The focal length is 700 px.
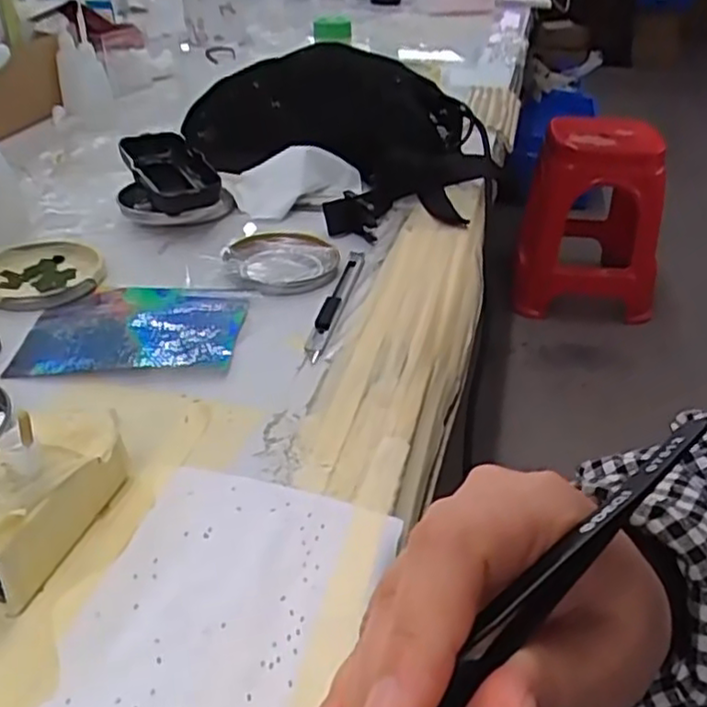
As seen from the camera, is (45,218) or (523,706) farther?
(45,218)

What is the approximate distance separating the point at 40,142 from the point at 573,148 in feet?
4.79

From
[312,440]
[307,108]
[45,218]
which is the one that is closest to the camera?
[312,440]

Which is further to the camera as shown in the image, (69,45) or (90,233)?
(69,45)

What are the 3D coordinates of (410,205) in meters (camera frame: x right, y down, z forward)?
(0.048, -0.124, 0.591)

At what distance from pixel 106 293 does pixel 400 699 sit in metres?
0.38

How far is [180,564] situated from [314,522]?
0.187 ft

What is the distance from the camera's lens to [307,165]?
1.962 ft

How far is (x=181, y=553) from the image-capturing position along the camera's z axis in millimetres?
284

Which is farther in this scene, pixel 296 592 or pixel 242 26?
pixel 242 26

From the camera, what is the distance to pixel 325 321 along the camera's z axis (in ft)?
1.40

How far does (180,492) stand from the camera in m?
0.31

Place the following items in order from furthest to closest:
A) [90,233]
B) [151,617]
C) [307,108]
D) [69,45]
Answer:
[69,45] > [307,108] > [90,233] > [151,617]

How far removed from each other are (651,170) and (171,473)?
179.7 cm

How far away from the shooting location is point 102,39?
35.07 inches

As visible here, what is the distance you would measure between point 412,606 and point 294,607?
0.13 meters

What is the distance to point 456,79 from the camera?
1075 mm

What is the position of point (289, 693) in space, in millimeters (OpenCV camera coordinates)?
(-22, 115, 231)

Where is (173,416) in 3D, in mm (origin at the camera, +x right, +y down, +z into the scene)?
(-91, 32, 356)

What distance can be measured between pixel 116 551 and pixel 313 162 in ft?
1.31

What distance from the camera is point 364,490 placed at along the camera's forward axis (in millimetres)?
313

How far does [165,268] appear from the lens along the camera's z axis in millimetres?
523

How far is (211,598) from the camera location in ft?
0.87
